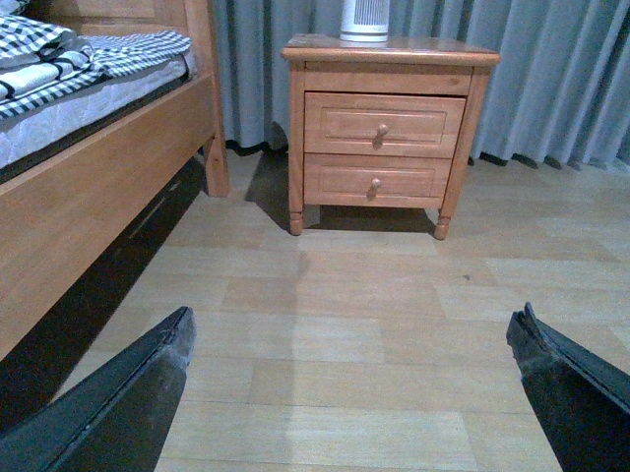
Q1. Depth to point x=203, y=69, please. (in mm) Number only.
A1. 1035

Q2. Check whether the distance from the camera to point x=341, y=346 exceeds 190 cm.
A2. no

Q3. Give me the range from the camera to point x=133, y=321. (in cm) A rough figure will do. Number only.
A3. 80

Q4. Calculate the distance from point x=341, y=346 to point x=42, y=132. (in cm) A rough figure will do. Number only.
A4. 58

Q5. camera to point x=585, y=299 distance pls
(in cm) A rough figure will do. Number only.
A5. 90

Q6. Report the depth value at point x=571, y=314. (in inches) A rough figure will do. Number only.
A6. 34

